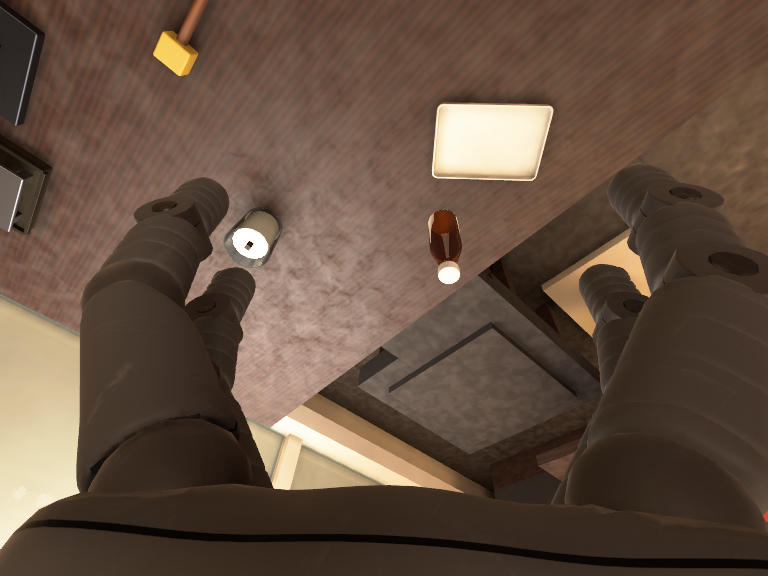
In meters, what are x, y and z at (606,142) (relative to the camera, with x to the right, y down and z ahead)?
(0.368, -0.241, 0.612)

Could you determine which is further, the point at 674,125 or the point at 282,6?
the point at 674,125

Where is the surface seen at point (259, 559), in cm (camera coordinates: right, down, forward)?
(-1.0, 2.2, 3.0)

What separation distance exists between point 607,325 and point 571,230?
62.86 inches

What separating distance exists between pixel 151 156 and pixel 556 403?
1472mm

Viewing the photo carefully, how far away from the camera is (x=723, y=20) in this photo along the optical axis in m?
0.508

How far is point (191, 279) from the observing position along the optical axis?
3.70 inches

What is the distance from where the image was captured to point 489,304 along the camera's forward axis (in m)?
1.179

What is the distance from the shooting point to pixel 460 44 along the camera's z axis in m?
0.545

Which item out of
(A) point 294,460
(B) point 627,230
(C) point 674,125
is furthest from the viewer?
(A) point 294,460

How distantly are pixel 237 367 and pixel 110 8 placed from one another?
80.0cm

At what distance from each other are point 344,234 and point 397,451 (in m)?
2.122

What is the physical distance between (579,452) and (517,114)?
62.2 centimetres

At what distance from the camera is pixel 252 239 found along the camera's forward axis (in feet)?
2.240

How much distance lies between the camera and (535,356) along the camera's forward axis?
130.7 cm

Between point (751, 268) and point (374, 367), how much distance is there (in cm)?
143.4

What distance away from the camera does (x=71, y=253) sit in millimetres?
830

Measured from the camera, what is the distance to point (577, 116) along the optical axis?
59.2 cm

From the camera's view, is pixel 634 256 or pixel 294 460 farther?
pixel 294 460

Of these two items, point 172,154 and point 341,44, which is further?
point 172,154

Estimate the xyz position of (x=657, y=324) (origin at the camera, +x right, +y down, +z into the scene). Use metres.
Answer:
(0.044, 0.006, 0.060)

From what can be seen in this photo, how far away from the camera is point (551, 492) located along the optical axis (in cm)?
224.7

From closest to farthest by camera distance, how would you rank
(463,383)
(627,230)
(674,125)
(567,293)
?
(674,125), (463,383), (627,230), (567,293)
